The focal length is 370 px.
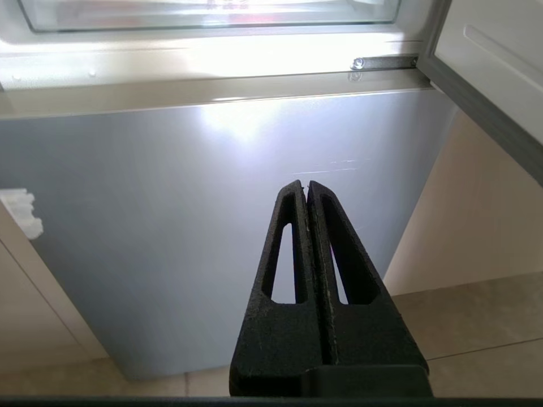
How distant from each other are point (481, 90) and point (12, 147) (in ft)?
1.79

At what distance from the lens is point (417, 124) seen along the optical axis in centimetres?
53.1

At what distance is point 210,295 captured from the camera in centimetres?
72.4

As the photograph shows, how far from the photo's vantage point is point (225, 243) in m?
0.62

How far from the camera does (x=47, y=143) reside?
432 mm

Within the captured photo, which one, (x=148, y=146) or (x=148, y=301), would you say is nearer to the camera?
(x=148, y=146)

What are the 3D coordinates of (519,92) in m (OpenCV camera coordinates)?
(0.251, -0.113, 0.365)

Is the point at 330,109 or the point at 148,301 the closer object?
the point at 330,109

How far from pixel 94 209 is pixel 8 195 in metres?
0.10

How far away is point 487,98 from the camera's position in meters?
0.41

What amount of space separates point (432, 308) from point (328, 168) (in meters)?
0.78

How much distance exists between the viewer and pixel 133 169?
48.1 centimetres

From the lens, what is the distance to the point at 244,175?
526 mm

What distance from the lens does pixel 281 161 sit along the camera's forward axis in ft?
1.72

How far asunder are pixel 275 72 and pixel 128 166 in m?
0.23

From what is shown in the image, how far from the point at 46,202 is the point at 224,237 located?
262mm

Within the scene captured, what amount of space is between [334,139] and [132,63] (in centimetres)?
28.1

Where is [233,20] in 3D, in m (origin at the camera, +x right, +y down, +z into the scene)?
(-0.047, -0.228, 0.454)

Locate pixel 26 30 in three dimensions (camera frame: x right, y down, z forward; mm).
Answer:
(-277, -195, 412)

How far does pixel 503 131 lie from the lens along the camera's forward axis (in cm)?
38.3
